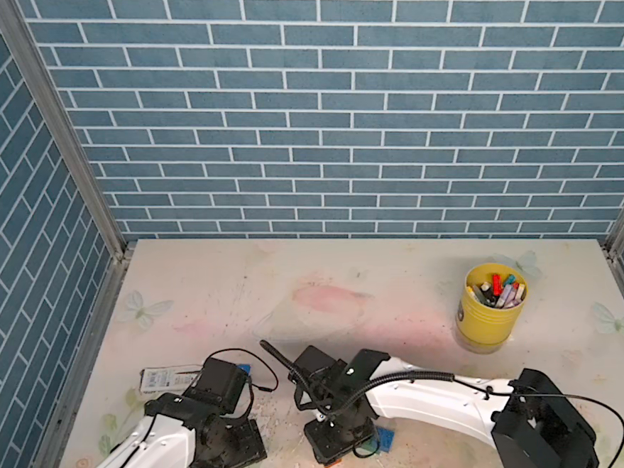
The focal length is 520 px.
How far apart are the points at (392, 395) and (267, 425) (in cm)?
39.7
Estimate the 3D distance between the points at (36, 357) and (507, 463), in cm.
83.9
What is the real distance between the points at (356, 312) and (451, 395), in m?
0.54
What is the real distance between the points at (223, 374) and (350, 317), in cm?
43.3
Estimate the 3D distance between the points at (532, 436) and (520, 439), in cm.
1.7
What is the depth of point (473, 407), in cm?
55.5
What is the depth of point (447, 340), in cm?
107.7
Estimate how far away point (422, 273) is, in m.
1.19
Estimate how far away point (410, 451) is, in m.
0.92
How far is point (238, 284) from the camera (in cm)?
115.8
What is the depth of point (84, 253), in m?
1.13
